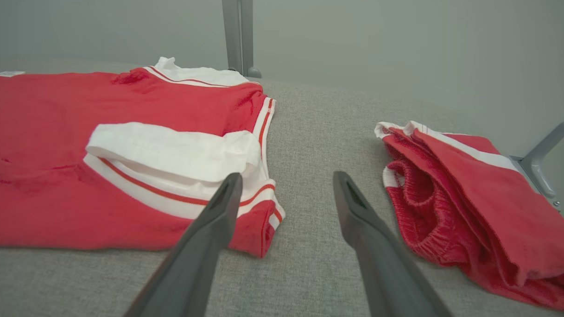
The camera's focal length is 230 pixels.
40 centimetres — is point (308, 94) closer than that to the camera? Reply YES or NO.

YES

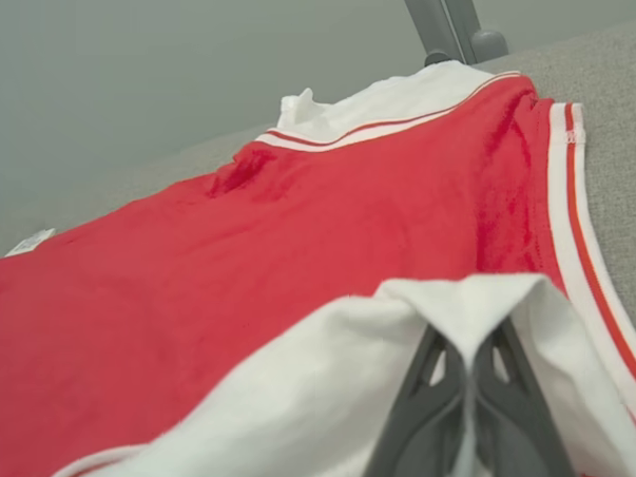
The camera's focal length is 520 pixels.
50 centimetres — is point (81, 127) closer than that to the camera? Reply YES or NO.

NO

